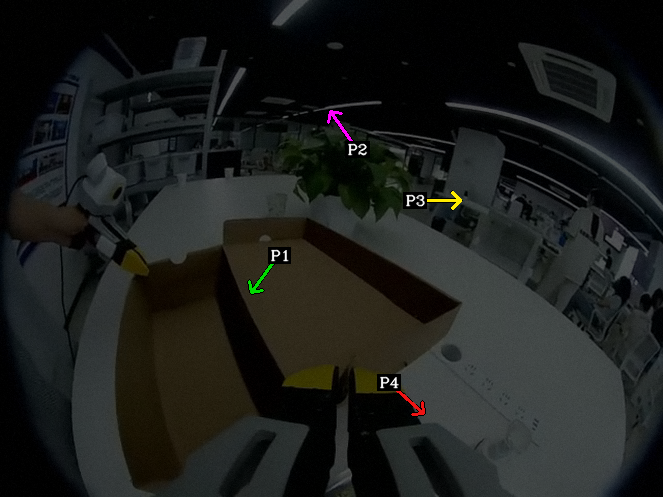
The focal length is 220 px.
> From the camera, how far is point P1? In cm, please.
22 cm
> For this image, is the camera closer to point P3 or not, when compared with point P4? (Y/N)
N
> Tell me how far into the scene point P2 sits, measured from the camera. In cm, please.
520 cm
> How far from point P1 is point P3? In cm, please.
352 cm
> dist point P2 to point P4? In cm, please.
686 cm
